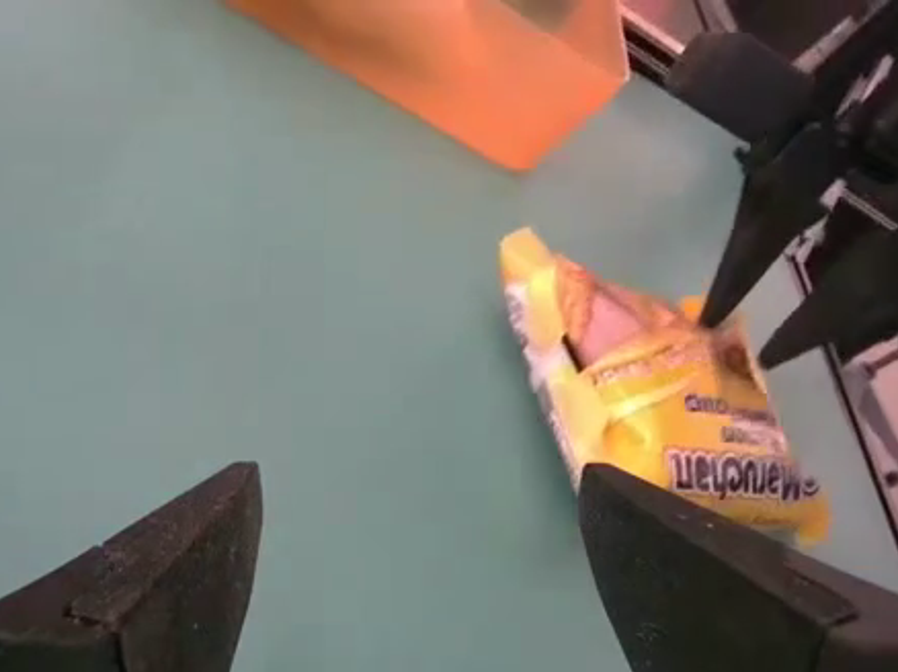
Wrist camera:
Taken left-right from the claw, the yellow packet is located 8.4 cm to the right.
